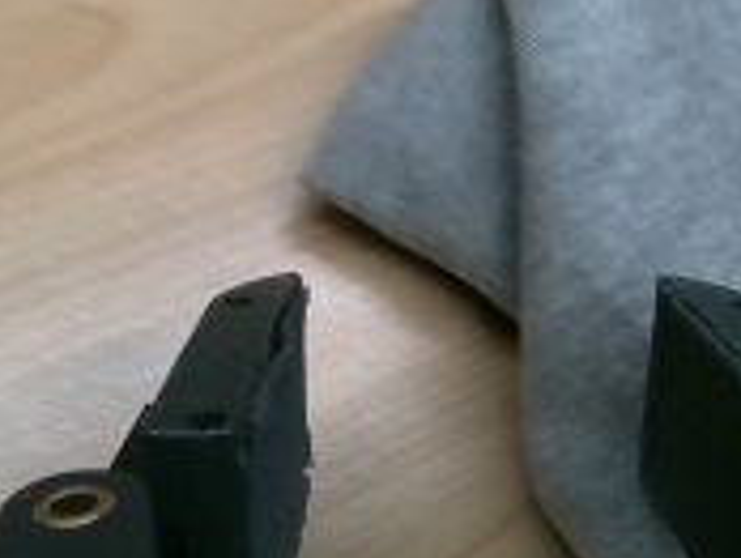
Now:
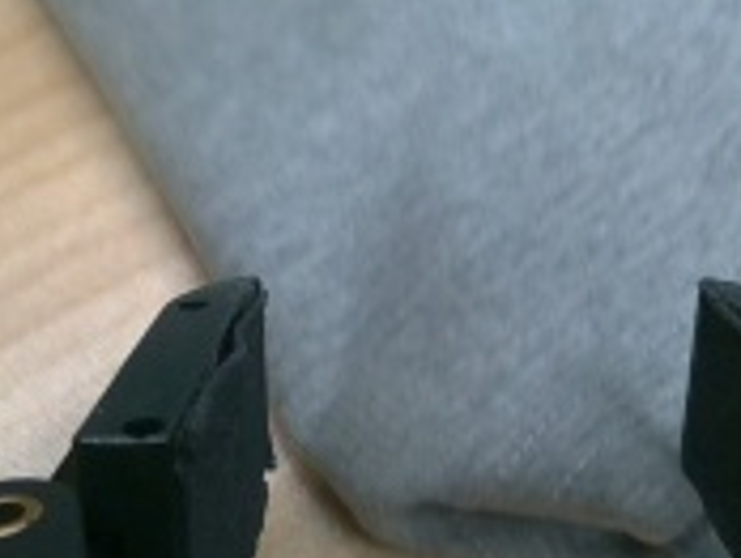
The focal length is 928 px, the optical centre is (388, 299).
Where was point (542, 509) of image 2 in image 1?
moved
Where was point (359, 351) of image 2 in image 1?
moved
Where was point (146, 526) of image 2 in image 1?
on the gripper
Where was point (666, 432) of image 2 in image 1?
moved
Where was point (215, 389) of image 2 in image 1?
on the gripper
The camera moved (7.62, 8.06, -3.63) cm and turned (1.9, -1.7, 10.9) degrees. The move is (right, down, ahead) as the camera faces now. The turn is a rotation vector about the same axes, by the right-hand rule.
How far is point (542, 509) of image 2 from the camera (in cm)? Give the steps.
In image 1: it moved, so can't triangulate
Estimated depth ≈ 9.7 cm
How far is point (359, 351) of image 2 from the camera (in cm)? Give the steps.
In image 1: it moved, so can't triangulate
Estimated depth ≈ 10.4 cm
